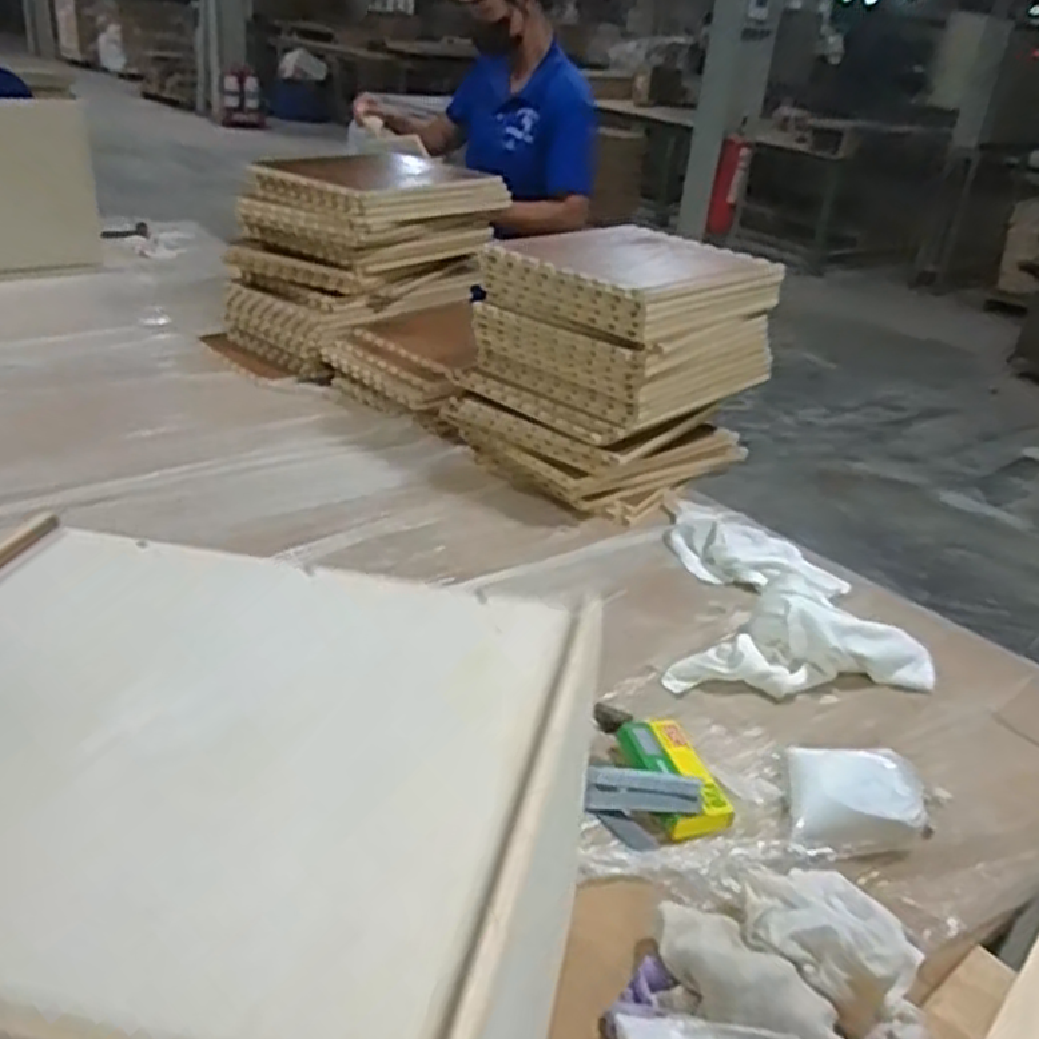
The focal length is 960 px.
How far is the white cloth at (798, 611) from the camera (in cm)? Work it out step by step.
Opposite edges: (662, 676), (936, 676)
Actual size ≈ 32.5 cm
Size in pixels = 936 − 662 = 274 px
Distance from the camera = focal length × actual size / size in pixels = 960 × 32.5 / 274 = 113.9 cm
